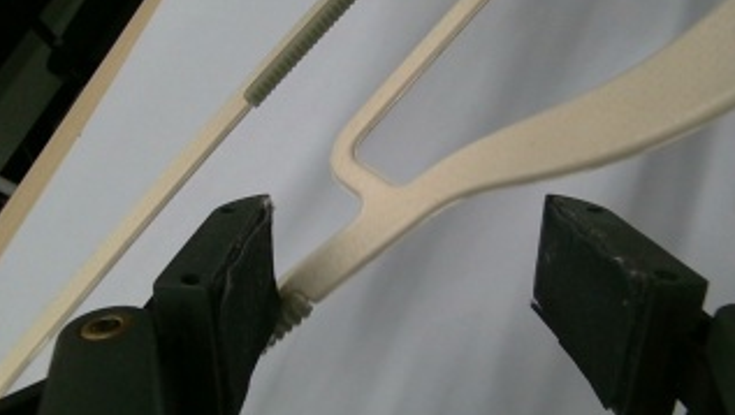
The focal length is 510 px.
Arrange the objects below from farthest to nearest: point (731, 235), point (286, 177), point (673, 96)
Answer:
point (286, 177) > point (731, 235) > point (673, 96)

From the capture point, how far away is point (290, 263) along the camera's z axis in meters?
0.229

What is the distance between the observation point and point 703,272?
0.489ft

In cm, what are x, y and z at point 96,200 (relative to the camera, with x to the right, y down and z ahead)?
(-18.0, -0.4, 33.7)

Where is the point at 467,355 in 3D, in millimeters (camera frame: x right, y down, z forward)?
(34, 51, 171)

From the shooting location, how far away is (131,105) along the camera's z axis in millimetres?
375

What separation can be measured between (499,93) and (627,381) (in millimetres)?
161

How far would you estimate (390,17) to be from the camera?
0.277m

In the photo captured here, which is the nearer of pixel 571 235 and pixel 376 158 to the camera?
pixel 571 235

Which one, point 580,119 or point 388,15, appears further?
point 388,15

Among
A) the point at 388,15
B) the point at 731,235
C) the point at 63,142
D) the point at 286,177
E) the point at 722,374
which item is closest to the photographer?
the point at 722,374

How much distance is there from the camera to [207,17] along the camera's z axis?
379mm

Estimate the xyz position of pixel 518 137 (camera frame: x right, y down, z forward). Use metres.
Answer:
(0.029, -0.013, 0.098)

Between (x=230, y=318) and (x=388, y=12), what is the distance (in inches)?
9.38

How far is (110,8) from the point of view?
109.4cm

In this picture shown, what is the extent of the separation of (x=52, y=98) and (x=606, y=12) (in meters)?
1.639

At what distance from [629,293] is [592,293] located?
1.1 centimetres

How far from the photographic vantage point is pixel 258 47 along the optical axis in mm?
326

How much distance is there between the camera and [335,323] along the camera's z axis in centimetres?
20.2

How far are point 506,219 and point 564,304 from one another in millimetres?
97

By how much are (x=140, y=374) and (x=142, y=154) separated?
303 mm

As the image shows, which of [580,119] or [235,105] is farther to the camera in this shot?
[235,105]

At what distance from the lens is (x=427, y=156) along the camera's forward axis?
0.220 m
